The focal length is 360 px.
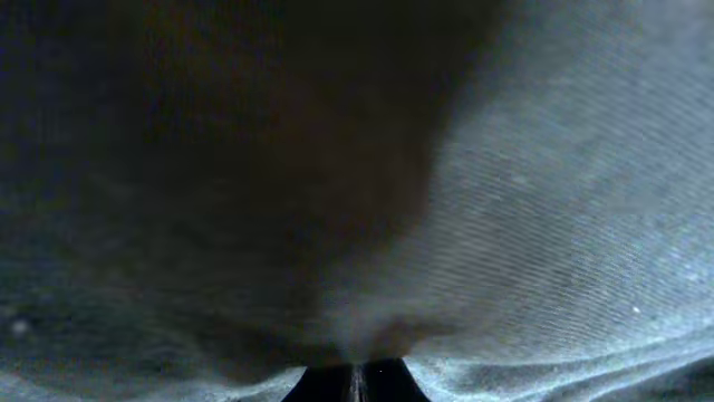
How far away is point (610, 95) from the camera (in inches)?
2.44

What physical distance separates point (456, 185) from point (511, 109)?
17mm

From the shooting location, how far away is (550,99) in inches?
2.43

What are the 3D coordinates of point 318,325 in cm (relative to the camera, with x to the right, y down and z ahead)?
(-0.9, 2.7, 8.0)

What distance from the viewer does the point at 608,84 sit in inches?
2.39

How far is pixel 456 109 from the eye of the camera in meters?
0.060

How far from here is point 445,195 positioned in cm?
7.0

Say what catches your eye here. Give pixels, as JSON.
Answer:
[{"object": "dark fabric", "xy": [503, 201]}]

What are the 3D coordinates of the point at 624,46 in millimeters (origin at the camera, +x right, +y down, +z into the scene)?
(42, -24, 56)

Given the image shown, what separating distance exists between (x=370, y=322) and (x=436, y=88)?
52 millimetres

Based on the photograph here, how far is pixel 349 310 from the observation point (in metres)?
0.081

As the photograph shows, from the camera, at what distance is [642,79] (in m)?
0.060

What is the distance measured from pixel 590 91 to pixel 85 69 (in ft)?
0.251

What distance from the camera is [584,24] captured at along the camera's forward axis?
0.053 m
